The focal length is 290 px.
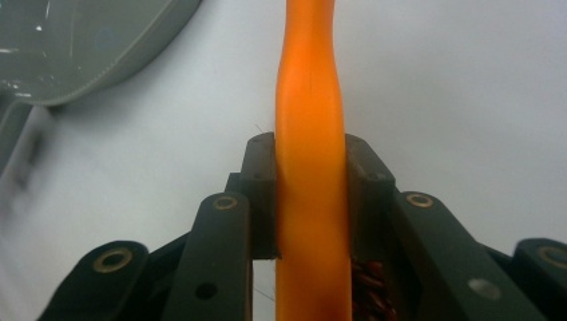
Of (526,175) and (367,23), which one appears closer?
(526,175)

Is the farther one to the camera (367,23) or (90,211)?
(90,211)

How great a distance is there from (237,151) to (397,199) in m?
0.110

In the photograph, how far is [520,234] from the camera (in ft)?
0.384

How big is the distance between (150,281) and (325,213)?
0.047 meters

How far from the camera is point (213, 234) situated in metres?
0.062

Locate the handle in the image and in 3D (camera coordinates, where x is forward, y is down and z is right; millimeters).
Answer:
(310, 100), at (78, -16, 8)

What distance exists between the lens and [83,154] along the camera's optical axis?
213 millimetres

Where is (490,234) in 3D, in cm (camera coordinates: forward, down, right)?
(12.0, 3.1, 8.7)

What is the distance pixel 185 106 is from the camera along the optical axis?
18.5cm

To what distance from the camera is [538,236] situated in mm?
115

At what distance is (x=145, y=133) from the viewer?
0.636ft

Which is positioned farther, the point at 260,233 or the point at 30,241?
the point at 30,241

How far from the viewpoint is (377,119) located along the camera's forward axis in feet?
0.467

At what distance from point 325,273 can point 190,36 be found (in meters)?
0.175

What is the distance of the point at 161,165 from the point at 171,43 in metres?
0.083

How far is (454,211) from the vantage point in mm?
126

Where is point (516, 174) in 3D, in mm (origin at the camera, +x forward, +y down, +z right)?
(120, 5, 98)
